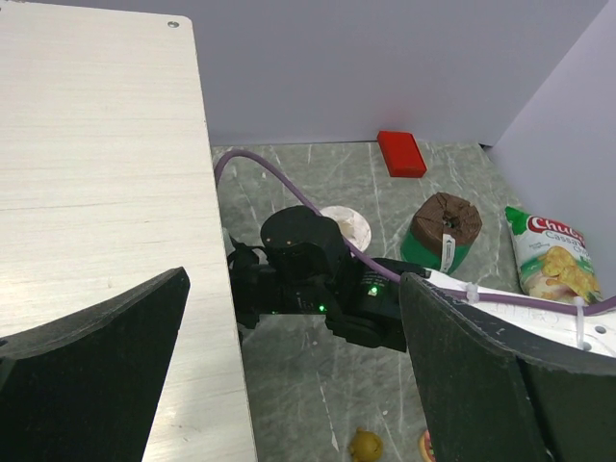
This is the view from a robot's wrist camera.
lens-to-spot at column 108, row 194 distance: 10 in.
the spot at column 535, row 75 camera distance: 33 in.
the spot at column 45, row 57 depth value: 13 in.
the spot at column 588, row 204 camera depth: 31 in.
